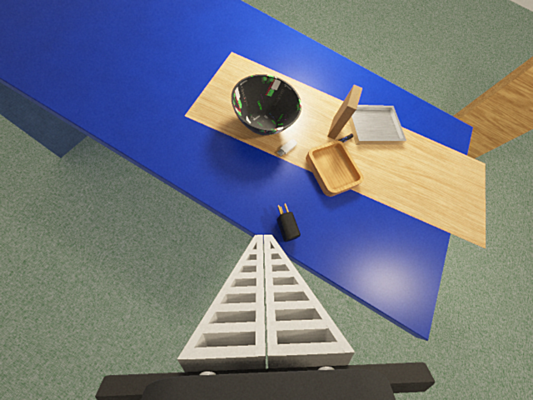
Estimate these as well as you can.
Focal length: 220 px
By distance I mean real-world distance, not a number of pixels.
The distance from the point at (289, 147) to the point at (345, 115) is 0.123m.
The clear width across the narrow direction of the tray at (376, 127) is 0.090m.
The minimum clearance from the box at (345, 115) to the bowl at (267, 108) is 0.079m.
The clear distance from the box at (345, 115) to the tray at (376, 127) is 0.021m.
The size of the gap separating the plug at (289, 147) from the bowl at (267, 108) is 0.028m.
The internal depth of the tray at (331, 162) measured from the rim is 0.014m.
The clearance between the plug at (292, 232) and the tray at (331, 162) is 0.092m.
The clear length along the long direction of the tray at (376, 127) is 0.109m.
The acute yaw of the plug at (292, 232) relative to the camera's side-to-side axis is 72°.
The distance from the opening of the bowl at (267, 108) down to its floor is 0.061m.
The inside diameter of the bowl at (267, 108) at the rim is 0.130m.
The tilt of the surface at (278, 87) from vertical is 24°.
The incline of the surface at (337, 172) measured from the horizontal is 0°.
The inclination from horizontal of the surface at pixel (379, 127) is 0°.
